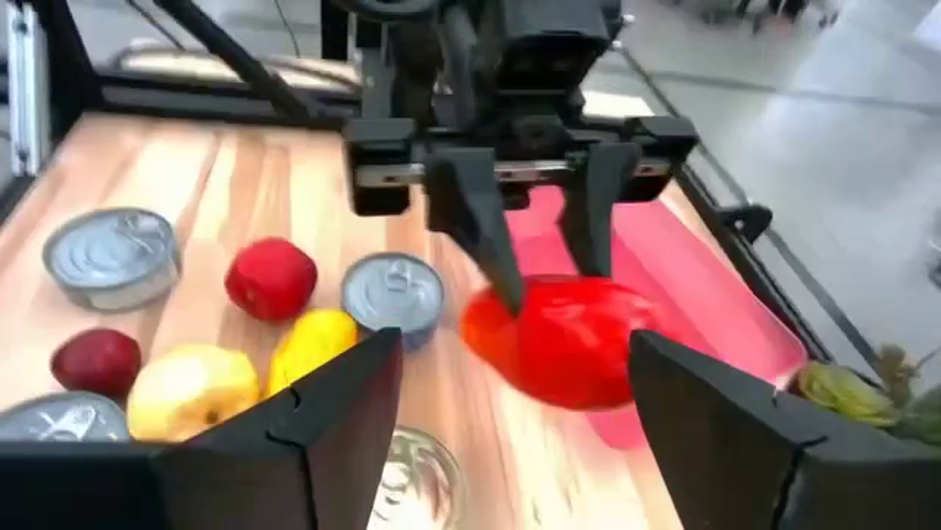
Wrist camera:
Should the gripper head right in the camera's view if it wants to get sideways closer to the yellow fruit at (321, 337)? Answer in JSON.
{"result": "no"}

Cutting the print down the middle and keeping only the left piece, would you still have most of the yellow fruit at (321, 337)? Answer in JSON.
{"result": "yes"}

